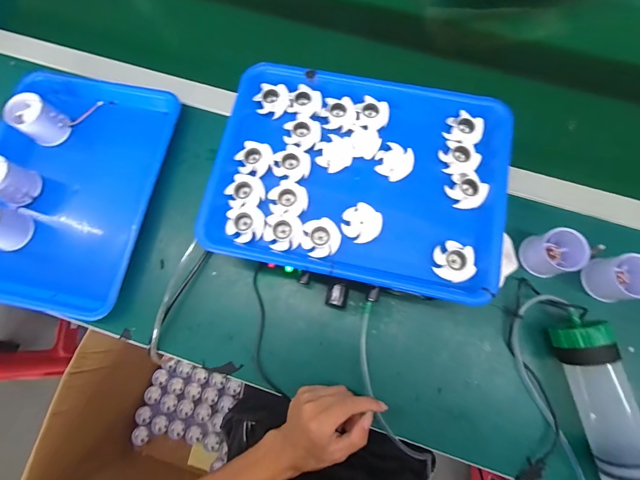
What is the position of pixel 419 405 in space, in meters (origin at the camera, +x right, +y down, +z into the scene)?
(0.122, 0.204, 0.398)

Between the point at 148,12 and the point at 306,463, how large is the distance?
1.154m

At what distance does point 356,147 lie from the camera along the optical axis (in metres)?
0.398

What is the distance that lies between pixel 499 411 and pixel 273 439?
0.277 m

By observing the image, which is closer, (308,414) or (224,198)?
(308,414)

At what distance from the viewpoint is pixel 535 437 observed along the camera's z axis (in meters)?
0.386

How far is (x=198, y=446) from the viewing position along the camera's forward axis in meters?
1.000

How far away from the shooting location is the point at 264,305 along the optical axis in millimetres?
431

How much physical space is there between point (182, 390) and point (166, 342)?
747mm

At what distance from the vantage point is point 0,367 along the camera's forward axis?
888mm

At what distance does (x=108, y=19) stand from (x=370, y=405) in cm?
111.7

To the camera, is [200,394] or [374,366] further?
[200,394]

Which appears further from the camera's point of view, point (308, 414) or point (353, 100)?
point (353, 100)

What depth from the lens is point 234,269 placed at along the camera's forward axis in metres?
0.444

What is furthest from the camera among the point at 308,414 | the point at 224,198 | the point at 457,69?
the point at 457,69

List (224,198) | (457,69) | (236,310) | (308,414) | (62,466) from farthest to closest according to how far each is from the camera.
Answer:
(457,69) → (62,466) → (236,310) → (224,198) → (308,414)

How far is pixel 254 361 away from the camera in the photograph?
16.27 inches

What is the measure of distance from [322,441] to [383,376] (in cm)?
11.2

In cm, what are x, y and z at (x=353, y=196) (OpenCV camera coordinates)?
(4.1, -5.3, 39.5)

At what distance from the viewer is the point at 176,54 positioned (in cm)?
102.9

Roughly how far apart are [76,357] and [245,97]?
69.9 cm

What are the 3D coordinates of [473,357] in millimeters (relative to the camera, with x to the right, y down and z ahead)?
(195, 148, 410)

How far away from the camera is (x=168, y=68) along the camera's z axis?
3.431 feet
